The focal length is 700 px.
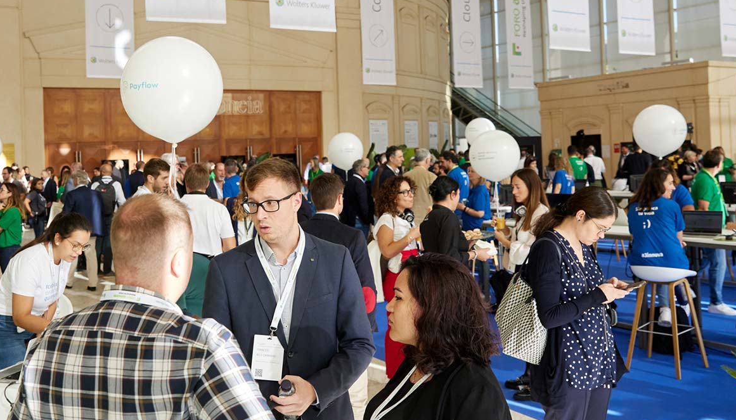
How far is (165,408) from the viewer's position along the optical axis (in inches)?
53.6

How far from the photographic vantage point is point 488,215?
8.64m

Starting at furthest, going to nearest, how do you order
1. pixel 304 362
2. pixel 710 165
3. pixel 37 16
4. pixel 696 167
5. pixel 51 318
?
pixel 37 16, pixel 696 167, pixel 710 165, pixel 51 318, pixel 304 362

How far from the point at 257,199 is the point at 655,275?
3.95 meters

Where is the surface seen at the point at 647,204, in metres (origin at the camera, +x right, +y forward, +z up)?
(2.11, 5.48, 0.04)

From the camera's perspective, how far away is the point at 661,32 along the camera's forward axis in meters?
23.9

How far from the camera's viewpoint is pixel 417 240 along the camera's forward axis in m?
5.26

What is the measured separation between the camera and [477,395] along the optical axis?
1.84 metres

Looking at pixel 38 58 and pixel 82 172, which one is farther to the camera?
pixel 38 58

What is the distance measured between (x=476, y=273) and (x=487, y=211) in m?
0.88

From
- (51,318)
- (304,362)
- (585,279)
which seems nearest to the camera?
(304,362)

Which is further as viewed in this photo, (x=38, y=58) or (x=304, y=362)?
(x=38, y=58)

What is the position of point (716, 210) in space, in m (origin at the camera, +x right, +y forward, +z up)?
(3.35, 7.03, 0.00)

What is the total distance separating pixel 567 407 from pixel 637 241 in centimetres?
295

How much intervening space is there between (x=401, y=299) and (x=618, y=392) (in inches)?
144

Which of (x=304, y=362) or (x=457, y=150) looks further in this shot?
(x=457, y=150)

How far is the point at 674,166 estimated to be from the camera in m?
10.1

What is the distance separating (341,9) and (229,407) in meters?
18.9

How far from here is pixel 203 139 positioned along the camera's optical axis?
18.0 metres

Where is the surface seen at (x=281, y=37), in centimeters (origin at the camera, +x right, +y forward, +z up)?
(-235, 1871, 466)

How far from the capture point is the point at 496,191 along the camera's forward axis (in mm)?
8601

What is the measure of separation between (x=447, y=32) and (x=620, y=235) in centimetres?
1893

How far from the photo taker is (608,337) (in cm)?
311
